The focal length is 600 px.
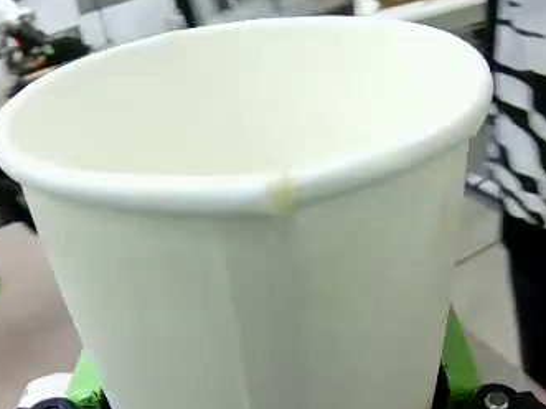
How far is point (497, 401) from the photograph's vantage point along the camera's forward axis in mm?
102

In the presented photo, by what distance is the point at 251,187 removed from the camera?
65 millimetres

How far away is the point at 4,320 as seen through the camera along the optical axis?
23.19 inches

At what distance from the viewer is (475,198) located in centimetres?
236.4

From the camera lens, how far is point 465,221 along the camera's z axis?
2.24m

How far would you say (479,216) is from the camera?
224.1 centimetres

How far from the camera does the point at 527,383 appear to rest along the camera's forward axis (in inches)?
14.07

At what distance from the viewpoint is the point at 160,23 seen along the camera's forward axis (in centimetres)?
586.0

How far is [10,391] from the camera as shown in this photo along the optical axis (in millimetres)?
474
